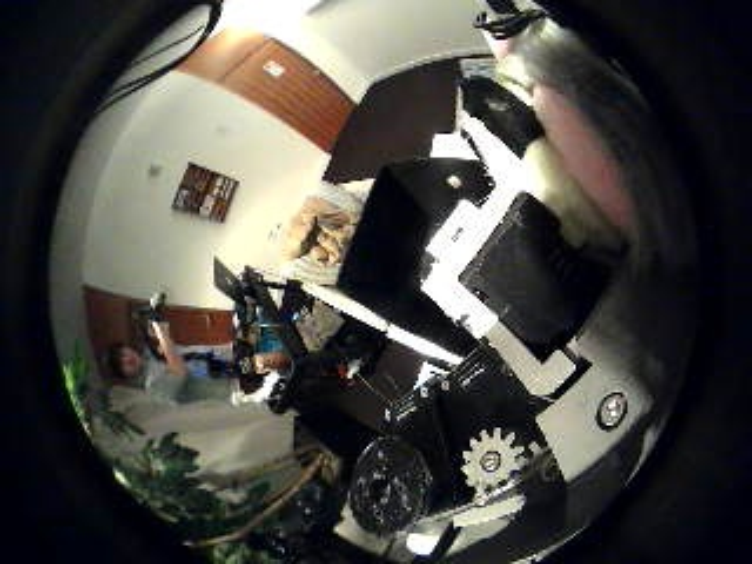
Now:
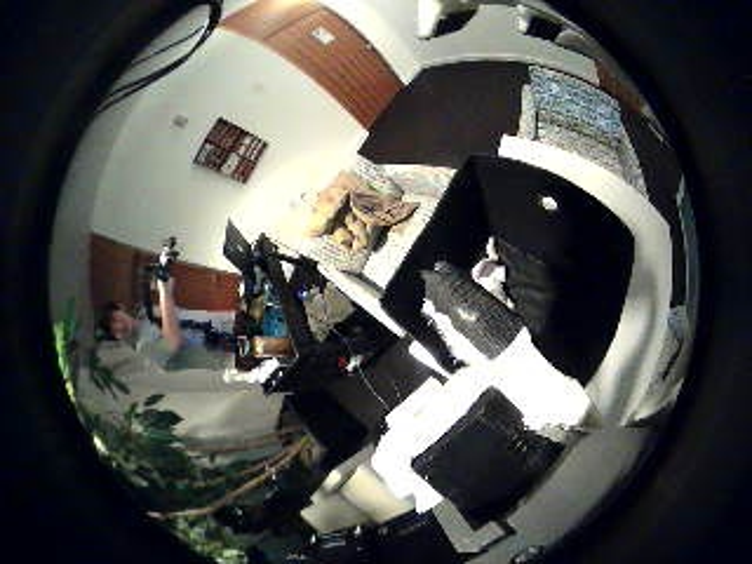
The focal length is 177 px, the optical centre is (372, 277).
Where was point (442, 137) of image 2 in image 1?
[397, 147]
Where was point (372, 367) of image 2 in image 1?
[371, 373]
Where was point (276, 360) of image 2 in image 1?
[276, 373]
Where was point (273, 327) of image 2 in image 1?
[269, 346]
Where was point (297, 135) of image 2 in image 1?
[264, 169]
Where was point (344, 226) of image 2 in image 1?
[318, 245]
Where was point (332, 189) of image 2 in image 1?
[303, 214]
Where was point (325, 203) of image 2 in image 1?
[298, 227]
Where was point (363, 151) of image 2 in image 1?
[326, 175]
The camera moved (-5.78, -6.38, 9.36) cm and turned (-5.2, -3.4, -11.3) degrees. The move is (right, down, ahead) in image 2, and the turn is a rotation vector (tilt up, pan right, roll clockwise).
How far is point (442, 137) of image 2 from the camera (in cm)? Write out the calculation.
Match in image 1: (397, 147)
Lens distortion: too large to triangulate
Depth: about 155.4 cm
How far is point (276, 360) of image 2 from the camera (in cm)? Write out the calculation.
Match in image 1: (276, 373)
Lens distortion: too large to triangulate
Depth: about 62.0 cm
